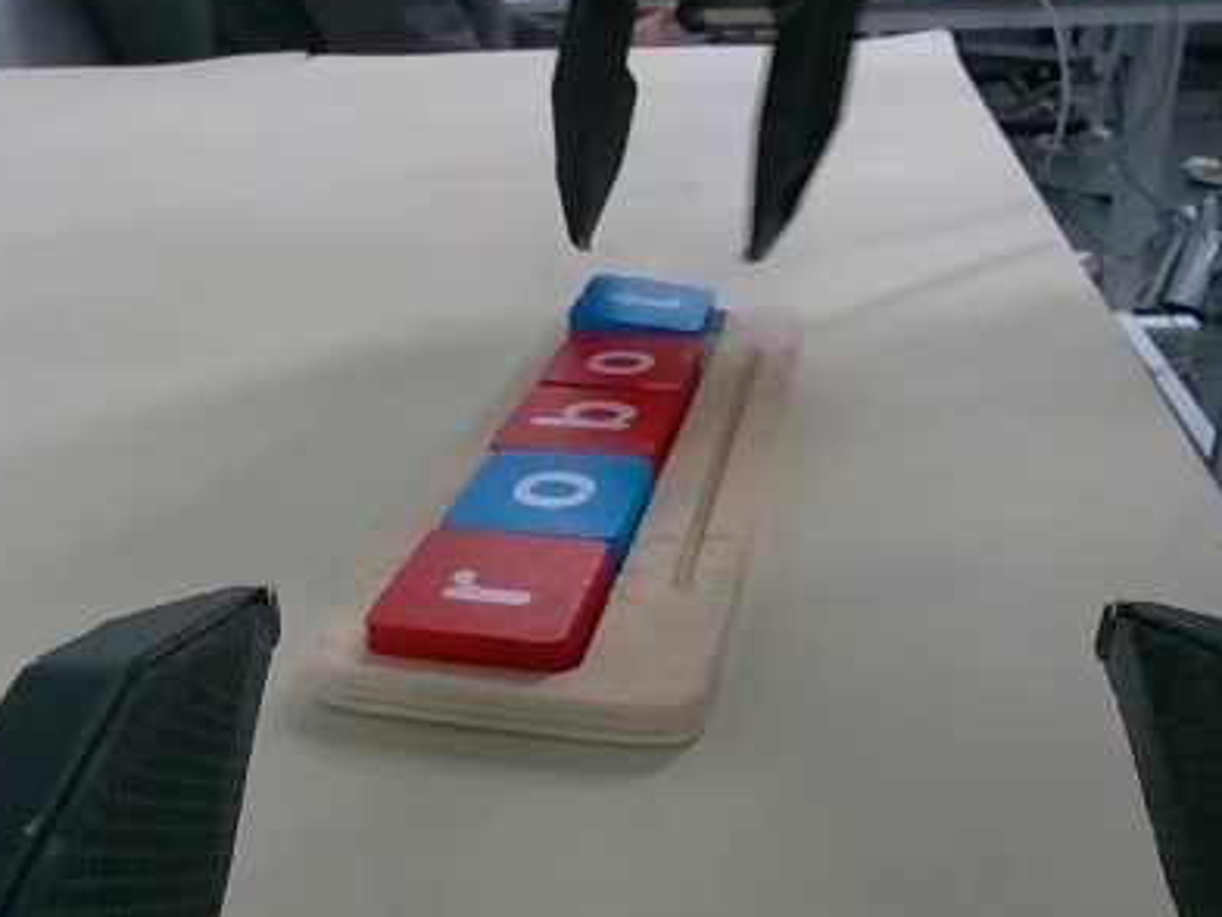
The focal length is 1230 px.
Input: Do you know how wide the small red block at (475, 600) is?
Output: 3.3 cm.
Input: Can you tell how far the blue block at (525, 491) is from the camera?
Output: 21.1 cm.
